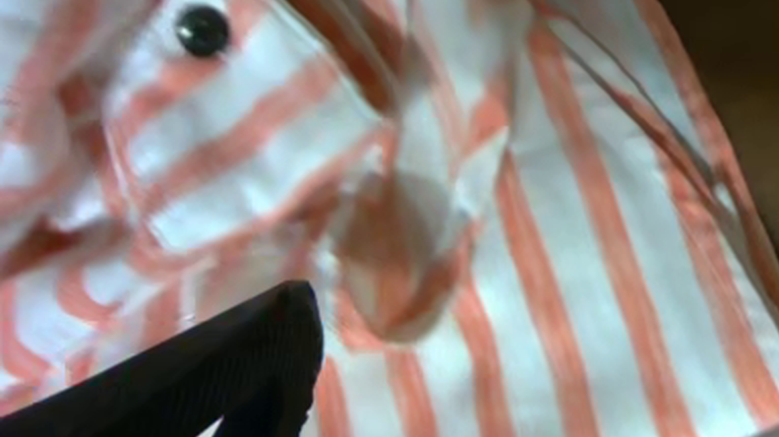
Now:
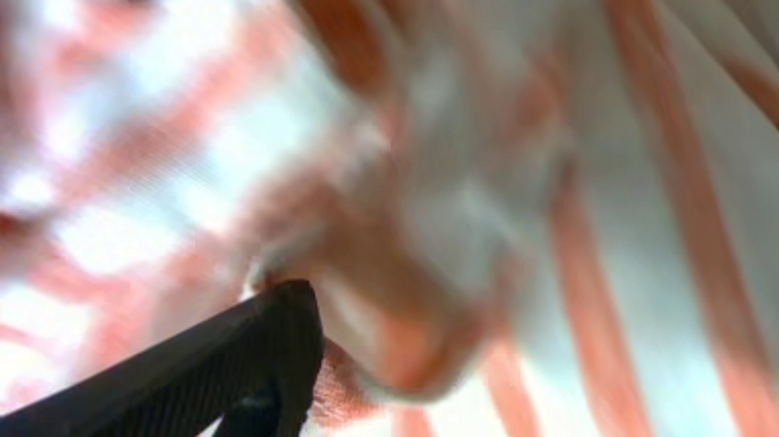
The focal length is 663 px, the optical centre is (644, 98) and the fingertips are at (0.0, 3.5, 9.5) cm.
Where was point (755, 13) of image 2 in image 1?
[627, 61]
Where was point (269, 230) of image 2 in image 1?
[304, 213]
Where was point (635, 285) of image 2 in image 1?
[549, 231]
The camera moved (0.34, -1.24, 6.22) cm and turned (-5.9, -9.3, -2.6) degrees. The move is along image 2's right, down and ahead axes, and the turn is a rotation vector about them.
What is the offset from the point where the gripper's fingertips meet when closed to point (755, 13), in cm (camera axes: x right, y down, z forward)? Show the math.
Match in image 1: (627, 61)
Lens distortion: small, but the parallax is too slight for a reliable depth
Depth by eye ≈ 9.4 cm
Right of the camera = (x − centre x) × depth ÷ focal length = (755 − 644) × 9.4 ÷ 663 = 1.6 cm
Down from the camera = (y − centre y) × depth ÷ focal length = (13 − 98) × 9.4 ÷ 663 = -1.2 cm
Offset = (right, down, depth) − fingertips = (1.6, -1.2, 9.4) − (0.0, 3.5, 9.5) = (1.6, -4.7, -0.1) cm
Would the fingertips close on that exact spot? no
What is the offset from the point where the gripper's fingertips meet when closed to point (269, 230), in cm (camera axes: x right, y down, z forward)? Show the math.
Match in image 1: (304, 213)
Lens distortion: small
With the camera's turn undone = (304, 213) rotated by (5.9, 9.3, 2.6) degrees = (430, 126)
Disparity in x = 430 − 269 = 161 px
Pixels from centre = 430 − 644 = -214 px
Depth = (focal length × move right − pixels from centre × move ahead) ÷ disparity = (663 × 0.34 − (-214) × 6.22) ÷ 161 = (225.42 − (-1331.08)) ÷ 161 = 1556.5 ÷ 161 = 9.7 cm
Right of the camera = (x − centre x) × depth ÷ focal length = (269 − 644) × 9.7 ÷ 663 = -5.5 cm
Down from the camera = (y − centre y) × depth ÷ focal length = (230 − 98) × 9.7 ÷ 663 = 1.9 cm
Offset = (right, down, depth) − fingertips = (-5.5, 1.9, 9.7) − (0.0, 3.5, 9.5) = (-5.5, -1.6, 0.2) cm
Would the fingertips close on that exact spot? no
